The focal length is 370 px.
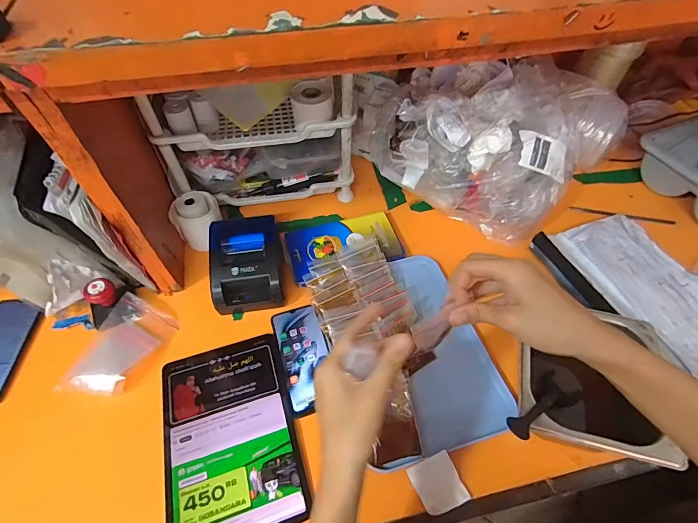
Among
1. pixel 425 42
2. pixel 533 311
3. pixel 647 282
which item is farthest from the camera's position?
pixel 647 282

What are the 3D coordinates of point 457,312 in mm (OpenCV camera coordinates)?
(103, 48, 355)

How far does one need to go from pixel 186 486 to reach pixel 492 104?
0.671 m

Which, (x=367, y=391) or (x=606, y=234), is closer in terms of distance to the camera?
(x=367, y=391)

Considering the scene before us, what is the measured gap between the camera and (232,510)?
1.437 ft

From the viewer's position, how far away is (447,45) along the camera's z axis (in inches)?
14.16

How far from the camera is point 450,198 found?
2.154 feet

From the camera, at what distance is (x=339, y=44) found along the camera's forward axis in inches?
13.23

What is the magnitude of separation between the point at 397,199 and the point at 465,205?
0.153 metres

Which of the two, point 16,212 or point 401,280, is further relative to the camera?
point 401,280

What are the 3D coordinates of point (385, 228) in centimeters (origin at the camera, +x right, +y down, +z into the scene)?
(6.7, -6.0, 68.7)

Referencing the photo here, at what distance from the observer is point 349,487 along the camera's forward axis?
28.8 centimetres

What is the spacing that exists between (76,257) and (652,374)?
0.672 metres

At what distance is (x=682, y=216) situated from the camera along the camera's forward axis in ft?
2.340

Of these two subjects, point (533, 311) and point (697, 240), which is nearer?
point (533, 311)

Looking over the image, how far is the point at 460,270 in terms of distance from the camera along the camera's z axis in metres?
0.355

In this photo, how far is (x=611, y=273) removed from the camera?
0.595 metres

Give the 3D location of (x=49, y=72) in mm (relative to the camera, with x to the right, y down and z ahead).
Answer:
(-245, -155, 306)

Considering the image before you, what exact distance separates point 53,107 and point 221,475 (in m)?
0.443

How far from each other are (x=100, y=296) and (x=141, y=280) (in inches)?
2.27

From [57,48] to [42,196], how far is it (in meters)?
0.250

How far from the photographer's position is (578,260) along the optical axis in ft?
2.044

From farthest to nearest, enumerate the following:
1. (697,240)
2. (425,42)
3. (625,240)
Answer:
(697,240)
(625,240)
(425,42)
